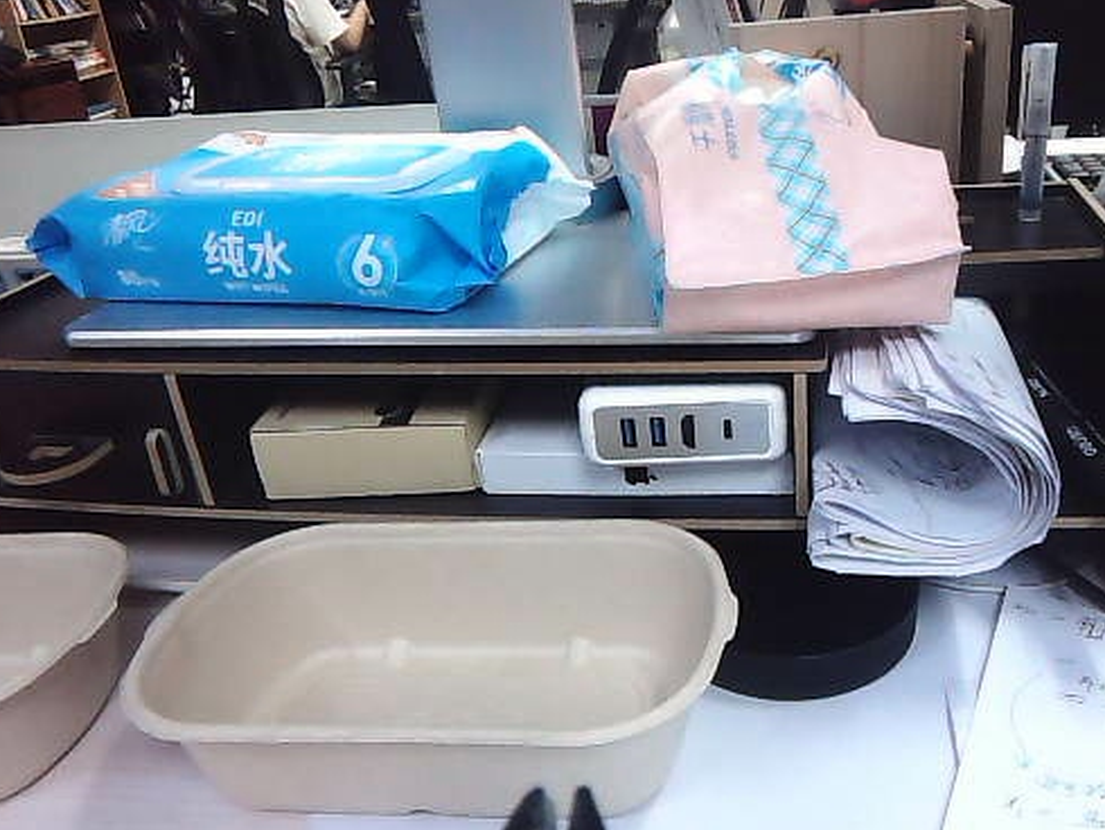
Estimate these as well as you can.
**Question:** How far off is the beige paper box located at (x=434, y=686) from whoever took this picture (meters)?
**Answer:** 0.376

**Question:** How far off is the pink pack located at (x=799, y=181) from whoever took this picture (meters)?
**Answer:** 0.350

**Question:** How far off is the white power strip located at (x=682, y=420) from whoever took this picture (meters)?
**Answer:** 0.380

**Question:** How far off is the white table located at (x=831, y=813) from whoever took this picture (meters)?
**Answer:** 0.316

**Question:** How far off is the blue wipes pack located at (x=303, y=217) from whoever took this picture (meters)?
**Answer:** 0.394

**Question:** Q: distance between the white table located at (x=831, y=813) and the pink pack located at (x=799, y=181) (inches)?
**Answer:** 8.1

